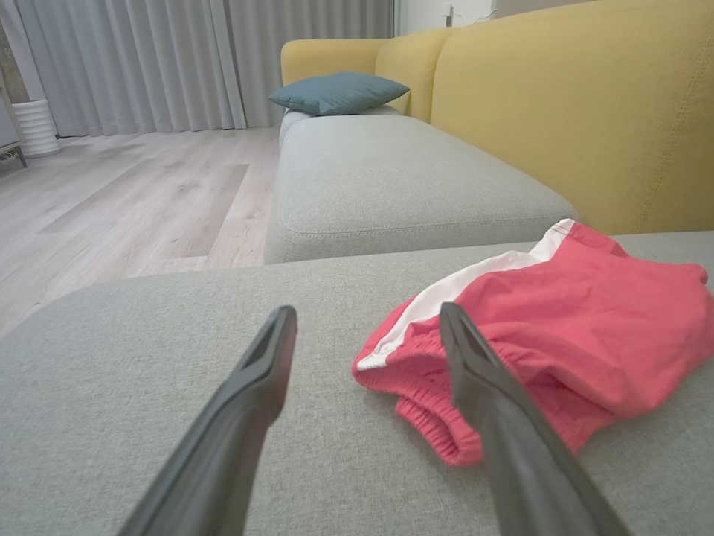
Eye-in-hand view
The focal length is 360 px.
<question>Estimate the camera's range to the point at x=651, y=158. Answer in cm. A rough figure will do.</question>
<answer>55 centimeters</answer>
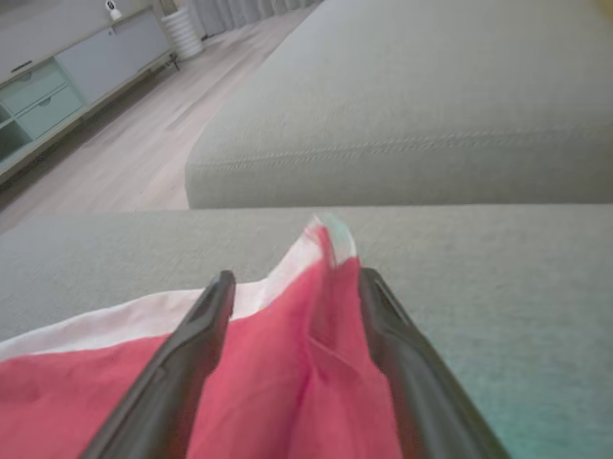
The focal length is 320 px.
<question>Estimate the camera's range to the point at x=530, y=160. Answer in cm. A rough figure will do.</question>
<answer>28 centimeters</answer>
